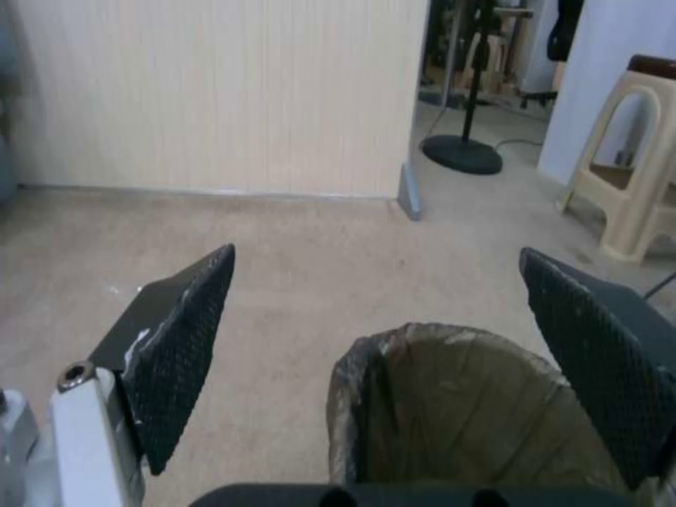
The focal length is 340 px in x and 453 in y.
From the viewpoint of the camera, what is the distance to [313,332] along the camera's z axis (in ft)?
2.317

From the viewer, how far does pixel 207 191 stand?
1.098 m

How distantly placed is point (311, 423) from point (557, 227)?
1.120 meters

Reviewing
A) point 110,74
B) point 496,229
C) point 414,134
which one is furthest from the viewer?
point 414,134

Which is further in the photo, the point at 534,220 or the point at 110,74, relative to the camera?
the point at 534,220

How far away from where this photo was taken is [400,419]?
346 millimetres

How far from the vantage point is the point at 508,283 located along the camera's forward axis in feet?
3.046

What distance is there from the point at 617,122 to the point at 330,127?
109.1 centimetres

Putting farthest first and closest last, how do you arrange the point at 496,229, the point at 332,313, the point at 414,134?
the point at 414,134, the point at 496,229, the point at 332,313

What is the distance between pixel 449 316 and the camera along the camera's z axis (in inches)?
31.52

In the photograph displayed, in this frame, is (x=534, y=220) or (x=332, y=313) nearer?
(x=332, y=313)

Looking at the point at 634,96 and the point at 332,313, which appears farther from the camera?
the point at 634,96

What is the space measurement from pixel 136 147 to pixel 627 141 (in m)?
1.738

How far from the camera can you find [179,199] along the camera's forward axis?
1049 mm

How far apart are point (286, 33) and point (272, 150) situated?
25.9 cm

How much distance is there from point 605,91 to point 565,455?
4.958 feet

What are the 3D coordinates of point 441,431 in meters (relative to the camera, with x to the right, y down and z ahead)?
(0.109, 0.137, 0.364)

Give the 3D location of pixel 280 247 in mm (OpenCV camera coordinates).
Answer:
(-153, -21, 925)

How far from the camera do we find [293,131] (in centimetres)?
108.5

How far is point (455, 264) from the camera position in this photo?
97.1cm

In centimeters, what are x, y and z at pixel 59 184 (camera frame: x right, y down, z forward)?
(-82.0, -16.4, 100.7)

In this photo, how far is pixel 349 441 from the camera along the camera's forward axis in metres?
0.240

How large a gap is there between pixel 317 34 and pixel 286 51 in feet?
0.327
